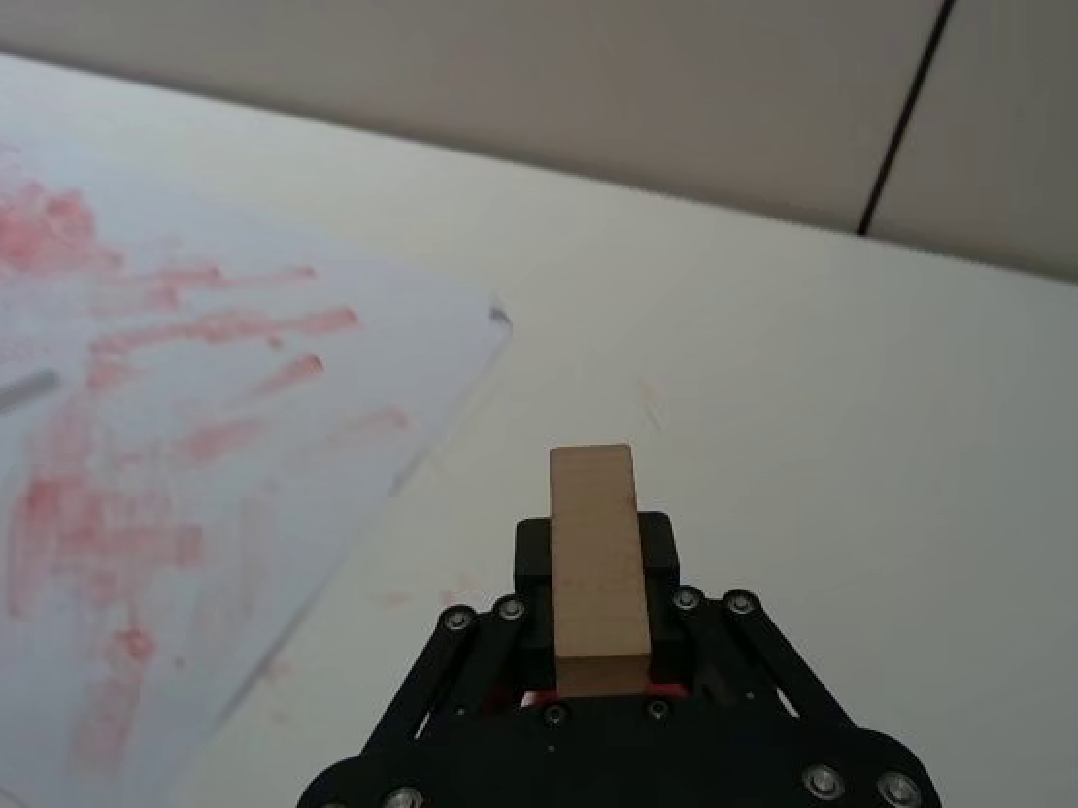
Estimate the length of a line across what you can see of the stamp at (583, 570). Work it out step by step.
True span ≈ 1.8 cm
Opposite edges: (550, 572), (643, 568)
Apparent span = √((643 − 550)² + (572 − 568)²) = 93 px
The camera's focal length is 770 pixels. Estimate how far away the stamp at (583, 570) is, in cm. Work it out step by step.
Depth = focal length × true span / apparent span = 770 × 1.8 / 93 = 14.9 cm
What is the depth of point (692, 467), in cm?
26.5
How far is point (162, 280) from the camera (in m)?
0.32
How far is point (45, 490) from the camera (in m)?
0.24
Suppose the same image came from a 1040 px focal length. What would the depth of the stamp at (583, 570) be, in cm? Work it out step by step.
Depth = focal length × true span / apparent span = 1040 × 1.8 / 93 = 20.1 cm
